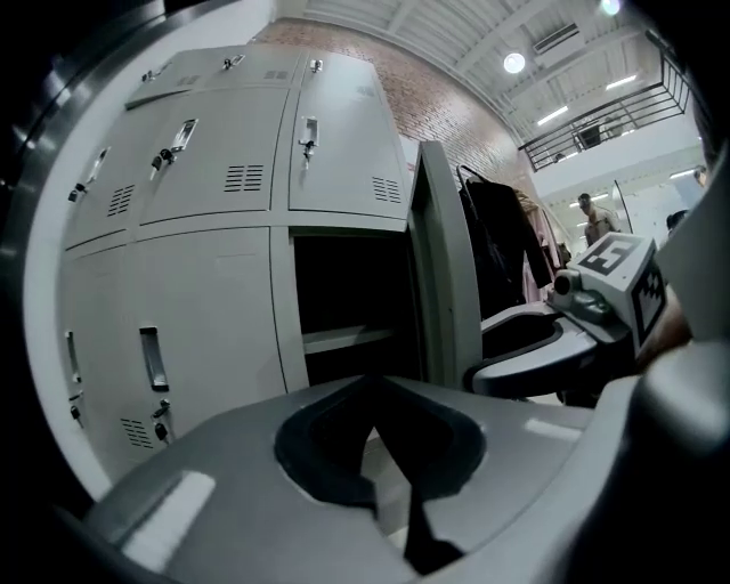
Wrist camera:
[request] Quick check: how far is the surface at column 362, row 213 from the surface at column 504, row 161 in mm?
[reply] 3079 mm
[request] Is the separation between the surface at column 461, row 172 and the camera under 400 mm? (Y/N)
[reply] N
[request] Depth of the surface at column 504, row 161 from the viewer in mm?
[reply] 1782 mm
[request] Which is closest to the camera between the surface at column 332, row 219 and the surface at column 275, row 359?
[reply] the surface at column 275, row 359
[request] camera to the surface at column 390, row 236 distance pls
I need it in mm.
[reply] 374 mm
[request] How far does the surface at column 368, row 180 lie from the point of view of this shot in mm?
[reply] 341 mm
